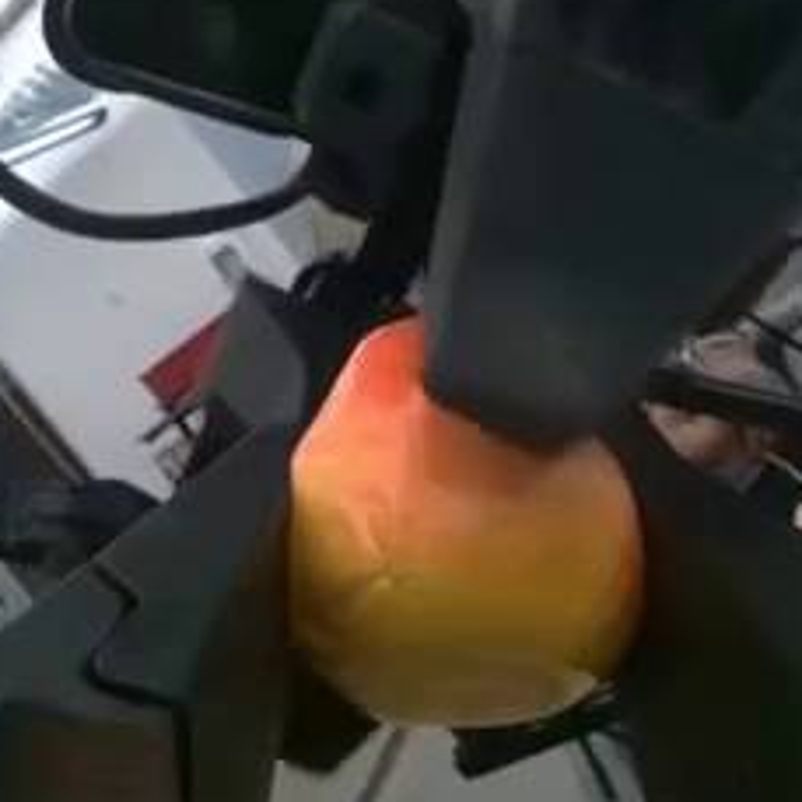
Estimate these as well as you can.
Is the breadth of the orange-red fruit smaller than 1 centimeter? no
